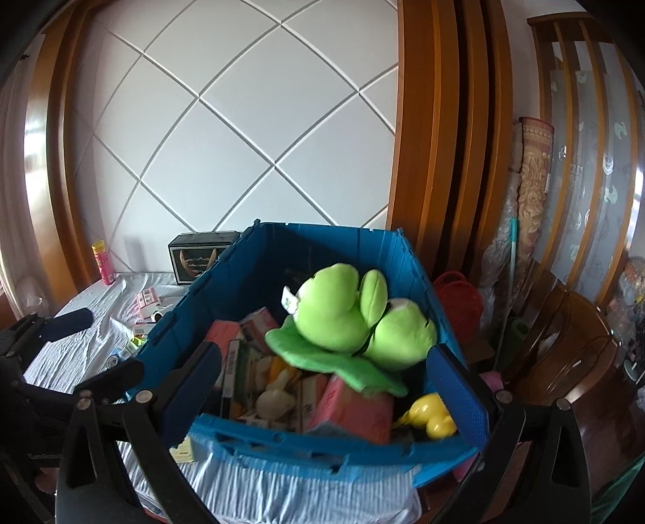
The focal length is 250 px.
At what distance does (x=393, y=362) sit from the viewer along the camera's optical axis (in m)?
0.30

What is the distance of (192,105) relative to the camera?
2.191 ft

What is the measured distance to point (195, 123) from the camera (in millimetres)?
706

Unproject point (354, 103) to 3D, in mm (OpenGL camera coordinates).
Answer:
(115, 605, -730)

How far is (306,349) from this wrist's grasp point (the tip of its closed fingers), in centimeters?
19.9

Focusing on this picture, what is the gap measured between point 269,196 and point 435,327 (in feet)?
2.51

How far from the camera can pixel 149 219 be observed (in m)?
0.86

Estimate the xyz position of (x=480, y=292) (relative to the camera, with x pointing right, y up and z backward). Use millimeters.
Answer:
(745, -89, -997)

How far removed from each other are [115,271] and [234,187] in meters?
0.80

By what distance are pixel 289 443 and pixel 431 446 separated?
128 mm

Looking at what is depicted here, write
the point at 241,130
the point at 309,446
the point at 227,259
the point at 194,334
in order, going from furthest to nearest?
1. the point at 241,130
2. the point at 227,259
3. the point at 194,334
4. the point at 309,446

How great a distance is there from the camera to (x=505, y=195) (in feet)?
2.62

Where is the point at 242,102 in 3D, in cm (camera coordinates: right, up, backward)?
(-28.1, 60.4, -69.4)

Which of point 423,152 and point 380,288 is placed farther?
point 423,152

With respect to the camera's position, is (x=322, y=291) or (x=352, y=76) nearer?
(x=322, y=291)

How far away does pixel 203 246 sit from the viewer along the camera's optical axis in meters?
0.81

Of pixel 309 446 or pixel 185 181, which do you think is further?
pixel 185 181

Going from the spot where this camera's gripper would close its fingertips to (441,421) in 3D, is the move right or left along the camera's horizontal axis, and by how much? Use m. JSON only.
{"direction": "right", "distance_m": 0.113}

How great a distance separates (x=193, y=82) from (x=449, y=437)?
1.14m

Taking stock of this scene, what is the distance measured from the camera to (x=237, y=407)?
0.27 meters

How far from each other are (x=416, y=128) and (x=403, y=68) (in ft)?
0.74

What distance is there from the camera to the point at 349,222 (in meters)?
0.96

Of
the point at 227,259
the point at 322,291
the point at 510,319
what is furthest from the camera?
the point at 510,319

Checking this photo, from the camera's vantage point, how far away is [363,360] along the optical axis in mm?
301

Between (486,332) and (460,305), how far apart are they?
52.2cm

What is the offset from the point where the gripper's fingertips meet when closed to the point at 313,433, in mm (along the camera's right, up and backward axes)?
(-11, -139, -102)

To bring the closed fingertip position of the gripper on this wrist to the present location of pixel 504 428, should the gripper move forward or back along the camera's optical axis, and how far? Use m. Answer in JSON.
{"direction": "back", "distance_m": 0.079}
